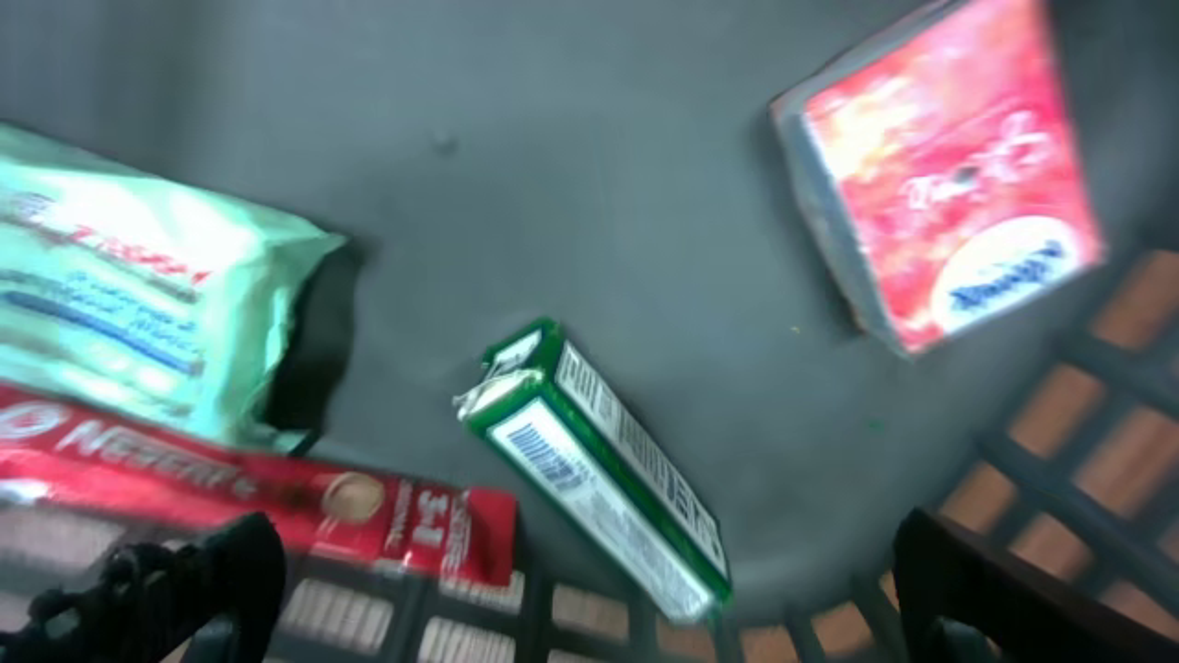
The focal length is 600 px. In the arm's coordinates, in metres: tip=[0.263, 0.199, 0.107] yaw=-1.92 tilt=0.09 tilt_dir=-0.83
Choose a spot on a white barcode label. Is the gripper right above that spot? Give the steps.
White barcode label: pixel (583, 385)
Where the gripper would land: (579, 357)
Offset right in the picture ≈ 0.002 m
Offset up in the picture ≈ -0.008 m
Picture right, in the arm's axes = (cos(yaw), sin(yaw)) = (cos(-1.92), sin(-1.92)) = (-0.342, -0.940)
Picture up, in the arm's axes = (-sin(yaw), cos(yaw)) = (0.940, -0.342)
Move = offset right · picture right + offset up · picture up = 0.002 · (-0.342, -0.940) + (-0.008) · (0.940, -0.342) = (-0.008, 0.001) m
Goal = tip + move = (0.263, 0.199) + (-0.008, 0.001) = (0.255, 0.200) m
Distance to move = √((-0.008)² + 0.001²) = 0.008 m
Lined up (within 0.02 m)? 0.008 < 0.02, so yes
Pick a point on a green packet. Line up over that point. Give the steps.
Green packet: pixel (542, 407)
Where the gripper would land: (579, 357)
Offset right in the picture ≈ -0.009 m
Offset up in the picture ≈ -0.005 m
Picture right, in the arm's axes = (cos(yaw), sin(yaw)) = (cos(-1.92), sin(-1.92)) = (-0.342, -0.940)
Picture up, in the arm's axes = (-sin(yaw), cos(yaw)) = (0.940, -0.342)
Move = offset right · picture right + offset up · picture up = -0.009 · (-0.342, -0.940) + (-0.005) · (0.940, -0.342) = (-0.002, 0.010) m
Goal = tip + move = (0.263, 0.199) + (-0.002, 0.010) = (0.261, 0.209) m
Distance to move = √((-0.002)² + 0.010²) = 0.010 m
Already lined up (within 0.02 m)? 0.010 < 0.02, so yes
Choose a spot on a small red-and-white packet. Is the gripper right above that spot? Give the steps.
Small red-and-white packet: pixel (87, 459)
Where the gripper would land: (579, 357)
Offset right in the picture ≈ -0.121 m
Offset up in the picture ≈ -0.018 m
Picture right, in the arm's axes = (cos(yaw), sin(yaw)) = (cos(-1.92), sin(-1.92)) = (-0.342, -0.940)
Picture up, in the arm's axes = (-sin(yaw), cos(yaw)) = (0.940, -0.342)
Move = offset right · picture right + offset up · picture up = -0.121 · (-0.342, -0.940) + (-0.018) · (0.940, -0.342) = (0.024, 0.120) m
Goal = tip + move = (0.263, 0.199) + (0.024, 0.120) = (0.287, 0.319) m
Distance to move = √(0.024² + 0.120²) = 0.122 m
Lined up (within 0.02 m)? 0.122 ≥ 0.02, so no
